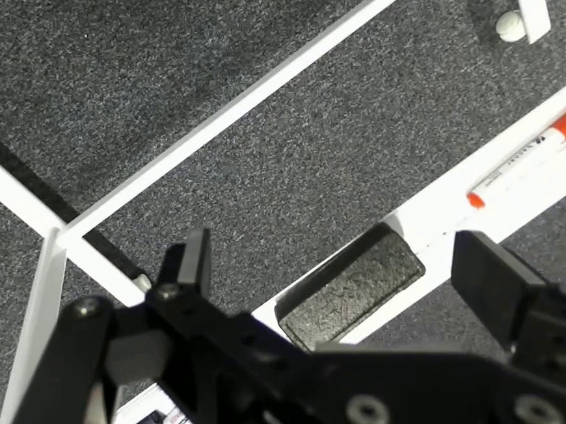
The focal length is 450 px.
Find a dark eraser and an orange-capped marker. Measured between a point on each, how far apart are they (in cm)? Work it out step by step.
Dark eraser: pixel (352, 291), depth ~ 37.0 cm
Orange-capped marker: pixel (534, 154), depth ~ 39.5 cm
Offset in the image plane ~ 20.4 cm
Depth offset = 39.5 - 37.0 = 2.5 cm
Distance = sqrt(offset in the image plane**2 + depth offset**2) = sqrt(20.4**2 + 2.5**2) = 20.6 cm
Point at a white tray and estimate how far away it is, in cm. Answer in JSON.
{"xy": [434, 225], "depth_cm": 41.2}
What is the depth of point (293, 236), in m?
1.364
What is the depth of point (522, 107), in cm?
139.0
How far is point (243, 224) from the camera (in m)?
1.298
